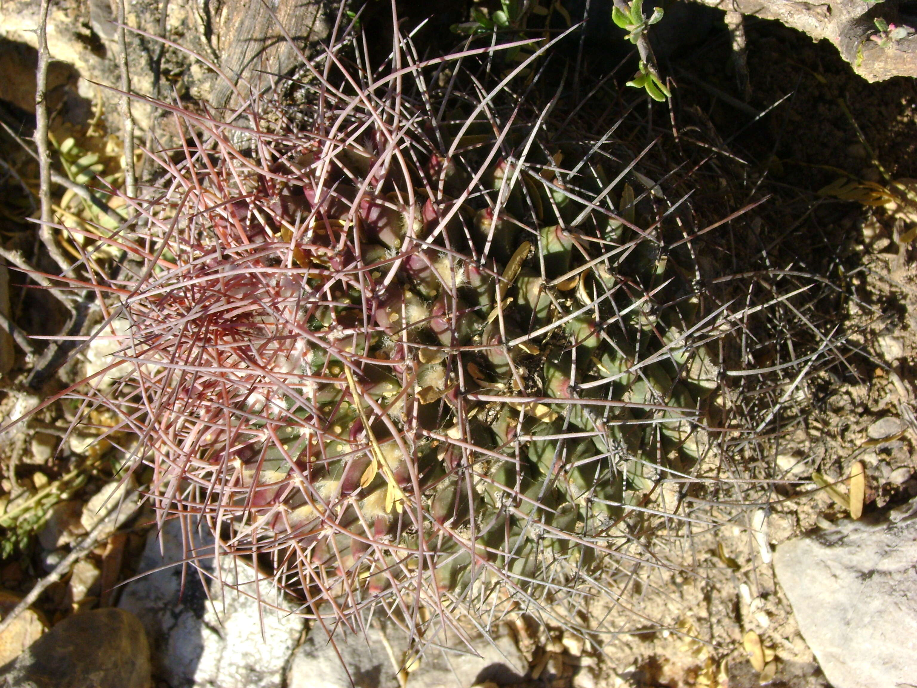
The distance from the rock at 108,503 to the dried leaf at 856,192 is 20.8 cm.
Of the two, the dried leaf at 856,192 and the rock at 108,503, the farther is the rock.
